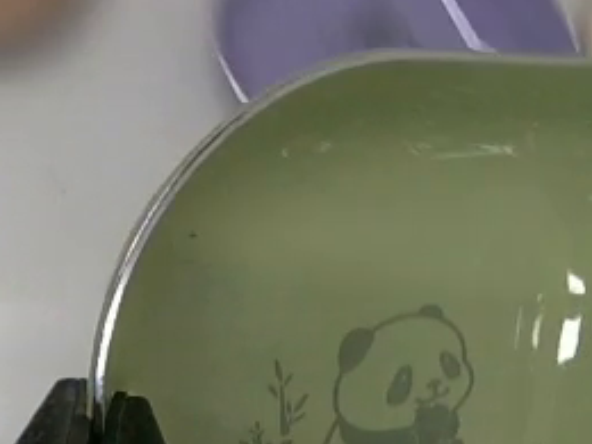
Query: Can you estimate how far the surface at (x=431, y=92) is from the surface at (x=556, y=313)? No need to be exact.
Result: They're about 0.05 m apart.
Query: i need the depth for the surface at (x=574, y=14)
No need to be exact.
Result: Roughly 0.44 m.
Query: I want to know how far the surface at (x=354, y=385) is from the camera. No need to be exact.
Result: Maybe 0.17 m.
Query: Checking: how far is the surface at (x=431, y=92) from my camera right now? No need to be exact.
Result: Estimated at 0.17 m.
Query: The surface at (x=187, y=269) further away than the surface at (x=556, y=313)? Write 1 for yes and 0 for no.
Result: 0
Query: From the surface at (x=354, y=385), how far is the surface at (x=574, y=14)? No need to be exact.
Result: Around 0.32 m, point to point.
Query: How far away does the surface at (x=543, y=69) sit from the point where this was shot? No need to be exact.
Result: The surface at (x=543, y=69) sits about 0.18 m away.
